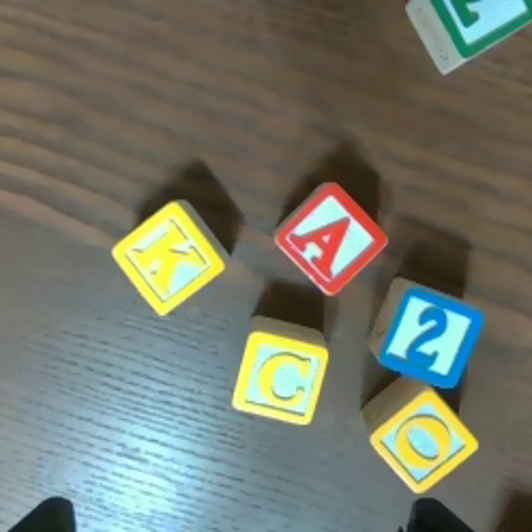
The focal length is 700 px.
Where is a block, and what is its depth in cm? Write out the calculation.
Location: (333, 237)
Opposite edges: (298, 205), (361, 269)
Apparent size = sqrt((361 - 298)^2 + (269 - 205)^2) = 90 px
Physical size ≈ 3.1 cm
Depth = focal length * physical size / apparent size = 700 * 3.1 / 90 = 24.1 cm
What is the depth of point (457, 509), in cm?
28.7
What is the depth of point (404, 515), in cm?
28.9
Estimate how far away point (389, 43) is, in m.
0.26
